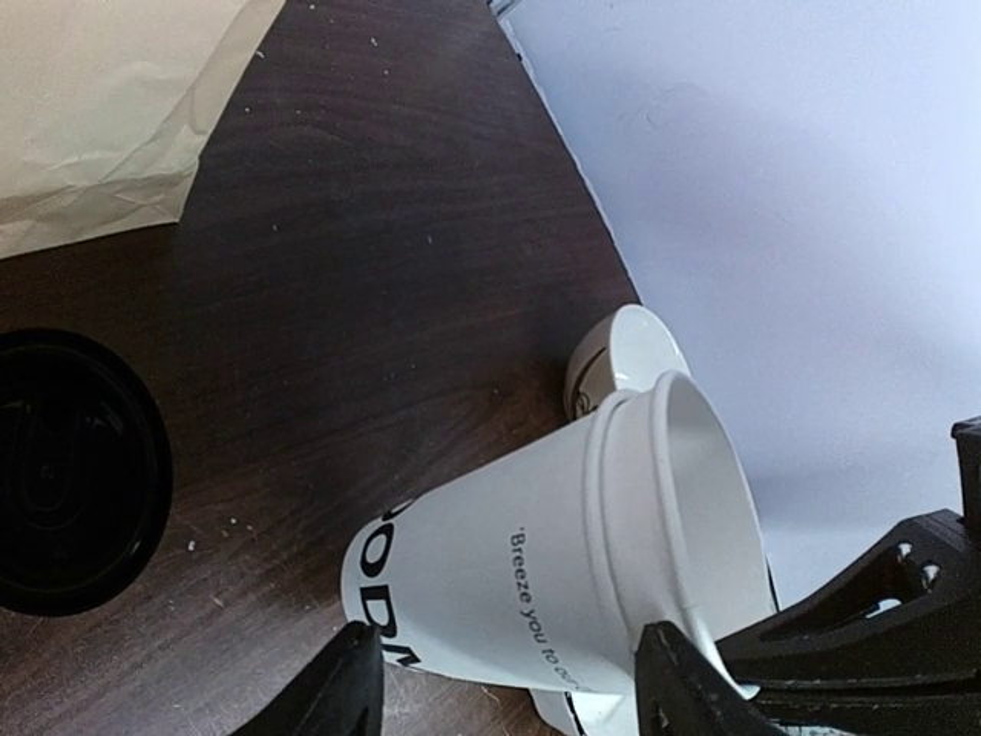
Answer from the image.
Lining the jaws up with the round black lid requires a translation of 5.9 in to the left and 0.4 in up.
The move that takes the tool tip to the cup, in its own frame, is 0.1 in to the right, 0.1 in up and 0.9 in forward.
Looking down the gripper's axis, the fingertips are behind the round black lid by 1.6 in.
